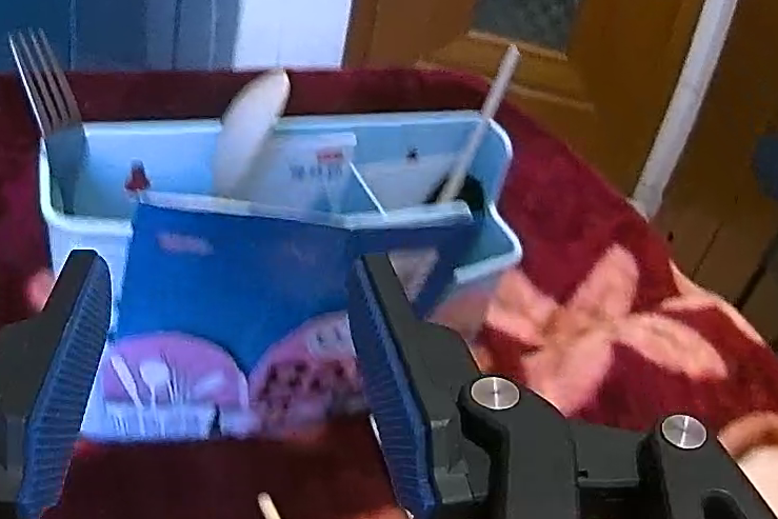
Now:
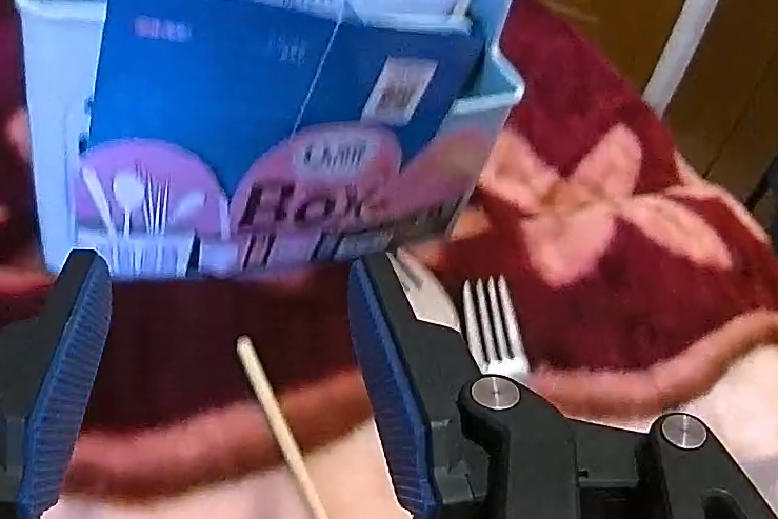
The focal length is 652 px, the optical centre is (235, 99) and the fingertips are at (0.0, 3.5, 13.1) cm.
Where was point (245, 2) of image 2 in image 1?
[260, 217]
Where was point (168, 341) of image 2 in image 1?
[193, 498]
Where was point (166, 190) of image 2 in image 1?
[189, 371]
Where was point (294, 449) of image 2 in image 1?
out of view
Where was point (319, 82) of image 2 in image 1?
[329, 278]
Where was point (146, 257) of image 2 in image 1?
[171, 424]
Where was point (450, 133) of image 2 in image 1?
[452, 299]
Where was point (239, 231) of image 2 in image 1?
[257, 401]
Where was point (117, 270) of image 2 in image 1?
[143, 434]
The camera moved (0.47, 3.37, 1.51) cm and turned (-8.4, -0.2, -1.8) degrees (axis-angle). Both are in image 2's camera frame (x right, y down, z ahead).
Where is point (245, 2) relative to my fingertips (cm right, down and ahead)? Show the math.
Match in image 1: (260, 217)
Lens distortion: small
Without the rotation = (260, 217) rotated by (8.4, 0.2, 1.8) degrees = (260, 121)
Shift in y = 121 − 2 = 119 px
Pixels from centre = 121 − 99 = 22 px
Depth = (focal length × move down − pixels from centre × move ahead) / shift = (652 × 3.37 − 22 × 1.51) / 119 = (2197.24 − 33.22) / 119 = 2164.02 / 119 = 18.2 cm
Right of the camera = (x − centre x) × depth / focal length = (245 − 235) × 18.2 / 652 = 0.3 cm
Down from the camera = (y − centre y) × depth / focal length = (2 − 99) × 18.2 / 652 = -2.7 cm
Offset = (right, down, depth) − fingertips = (0.3, -2.7, 18.2) − (0.0, 3.5, 13.1) = (0.3, -6.2, 5.1) cm
Is that point where the fingertips would close? no
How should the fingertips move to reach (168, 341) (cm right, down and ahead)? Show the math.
Match in image 1: (193, 498)
Lens distortion: too large to triangulate
Depth by eye ≈ 22.0 cm
Right of the camera ≈ -2.4 cm
Down from the camera ≈ 8.6 cm
Offset = (right, down, depth) − fingertips = (-2.4, 8.6, 22.0) − (0.0, 3.5, 13.1) = (-2.4, 5.1, 8.9) cm
Is that point where the fingertips would close? no
